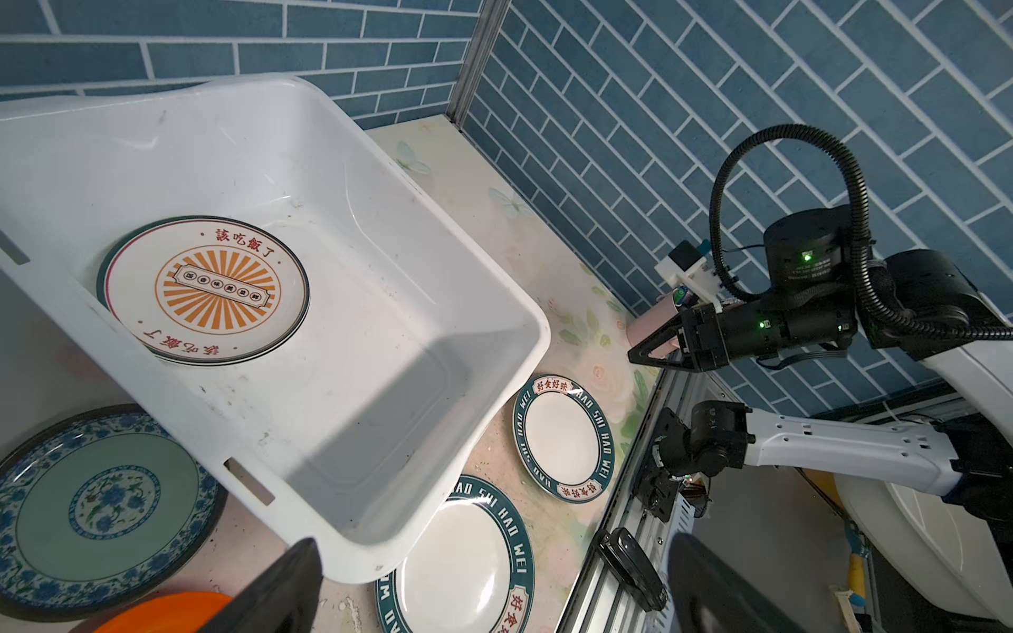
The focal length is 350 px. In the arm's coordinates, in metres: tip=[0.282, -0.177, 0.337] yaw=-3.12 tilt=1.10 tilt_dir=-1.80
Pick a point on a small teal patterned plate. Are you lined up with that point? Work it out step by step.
Small teal patterned plate: pixel (104, 501)
Spot straight below the gripper: (366, 580)
Error right in the picture ≈ -0.196 m
Error up in the picture ≈ 0.056 m
Picture right, in the arm's axes = (cos(yaw), sin(yaw)) = (cos(-3.12), sin(-3.12)) = (-1.000, -0.022)
Picture up, in the arm's axes = (-sin(yaw), cos(yaw)) = (0.022, -1.000)
Move = error right × picture right + error up × picture up = -0.196 × (-1.000, -0.022) + 0.056 × (0.022, -1.000) = (0.197, -0.052) m
Goal = tip + move = (0.282, -0.177) + (0.197, -0.052) = (0.479, -0.229) m
Length of the move = √(0.197² + (-0.052)²) = 0.204 m
Lined up (within 0.02 m)? 0.204 ≥ 0.02, so no
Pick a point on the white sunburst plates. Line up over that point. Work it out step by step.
White sunburst plates: pixel (219, 288)
Spot straight below the gripper: (366, 580)
Error right in the picture ≈ -0.180 m
Error up in the picture ≈ 0.256 m
Picture right, in the arm's axes = (cos(yaw), sin(yaw)) = (cos(-3.12), sin(-3.12)) = (-1.000, -0.022)
Picture up, in the arm's axes = (-sin(yaw), cos(yaw)) = (0.022, -1.000)
Move = error right × picture right + error up × picture up = -0.180 × (-1.000, -0.022) + 0.256 × (0.022, -1.000) = (0.186, -0.252) m
Goal = tip + move = (0.282, -0.177) + (0.186, -0.252) = (0.468, -0.429) m
Length of the move = √(0.186² + (-0.252)²) = 0.313 m
Lined up before moving (within 0.02 m)? 0.313 ≥ 0.02, so no
